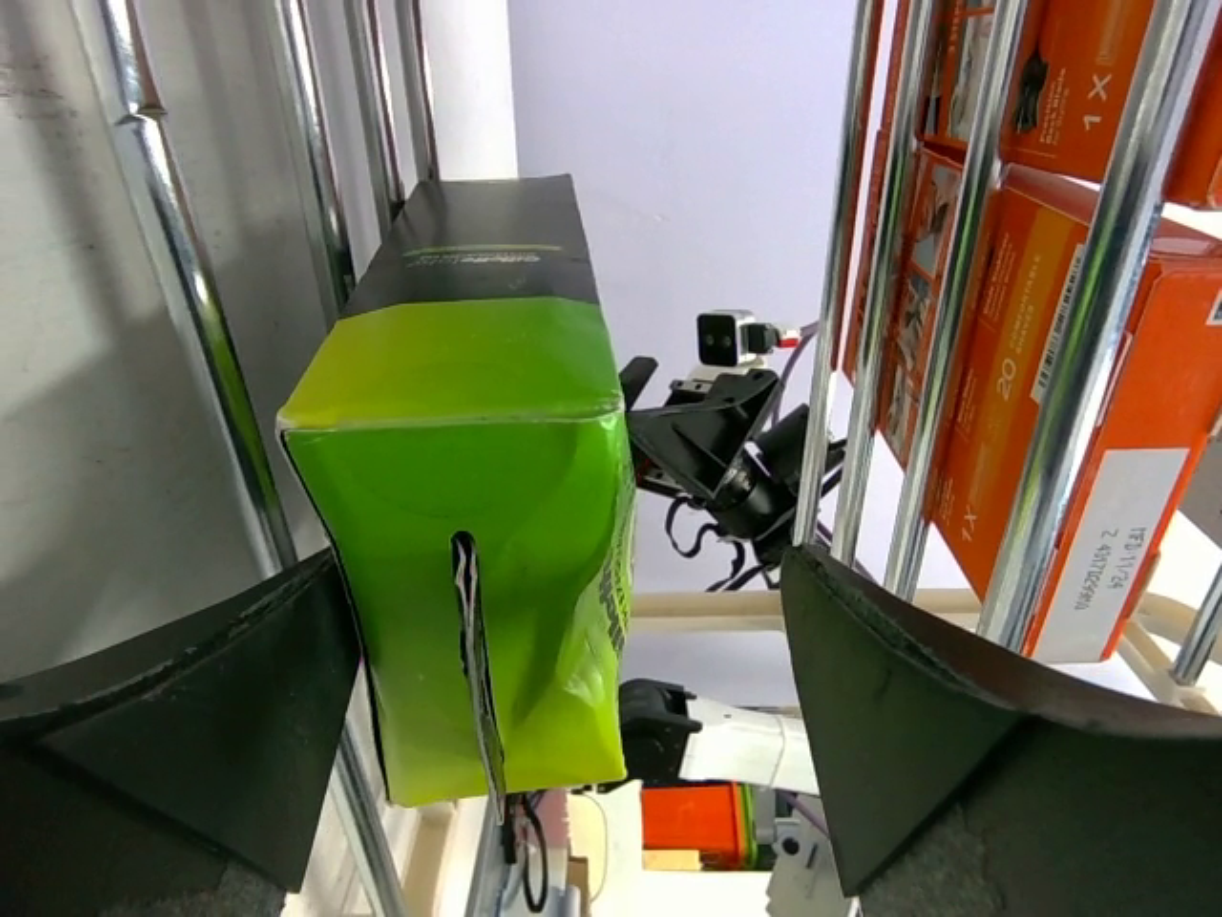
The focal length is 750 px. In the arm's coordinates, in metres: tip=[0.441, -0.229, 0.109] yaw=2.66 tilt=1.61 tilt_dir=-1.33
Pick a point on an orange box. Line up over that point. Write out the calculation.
Orange box: pixel (1165, 390)
Going straight down, the gripper lands at: (130, 575)
Error right in the image ≈ -0.026 m, ignoring height (the point only appears right of the landing spot because of the viewpoint)
Error up in the image ≈ 0.001 m
Image right, in the arm's axes = (cos(yaw), sin(yaw)) = (cos(2.66), sin(2.66)) = (-0.886, 0.463)
Image up, in the arm's axes = (-sin(yaw), cos(yaw)) = (-0.463, -0.886)
Move = error right × image right + error up × image up = -0.026 × (-0.886, 0.463) + 0.001 × (-0.463, -0.886) = (0.023, -0.013) m
Target = tip + move = (0.441, -0.229) + (0.023, -0.013) = (0.464, -0.242) m
Distance to move = √(0.023² + (-0.013)²) = 0.026 m
Already lined up (within 0.02 m)? 0.026 ≥ 0.02, so no
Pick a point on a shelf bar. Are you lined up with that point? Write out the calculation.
Shelf bar: pixel (1177, 37)
Going straight down, the gripper lands at: (130, 575)
Error right in the image ≈ -0.082 m, ignoring height (the point only appears right of the landing spot because of the viewpoint)
Error up in the image ≈ -0.020 m, ignoring height (the point only appears above the landing spot because of the viewpoint)
Image right, in the arm's axes = (cos(yaw), sin(yaw)) = (cos(2.66), sin(2.66)) = (-0.886, 0.463)
Image up, in the arm's axes = (-sin(yaw), cos(yaw)) = (-0.463, -0.886)
Move = error right × image right + error up × image up = -0.082 × (-0.886, 0.463) + (-0.020) × (-0.463, -0.886) = (0.082, -0.020) m
Target = tip + move = (0.441, -0.229) + (0.082, -0.020) = (0.523, -0.249) m
Distance to move = √(0.082² + (-0.020)²) = 0.084 m
Lined up (within 0.02 m)? 0.084 ≥ 0.02, so no
